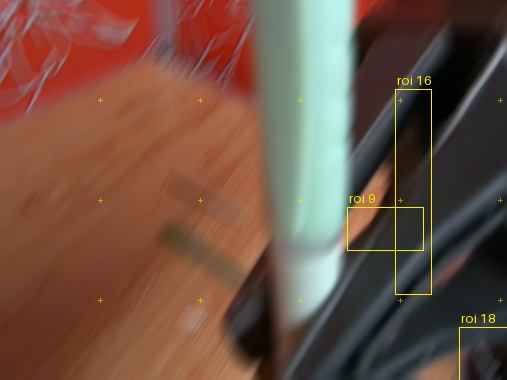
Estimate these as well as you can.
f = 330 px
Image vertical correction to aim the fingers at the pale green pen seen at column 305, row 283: up
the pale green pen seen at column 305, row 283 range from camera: 5 centimeters
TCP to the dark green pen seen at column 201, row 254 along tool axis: 27 centimeters
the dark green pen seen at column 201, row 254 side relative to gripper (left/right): left
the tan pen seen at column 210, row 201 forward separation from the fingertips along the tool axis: 35 centimeters
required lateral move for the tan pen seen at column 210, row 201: left
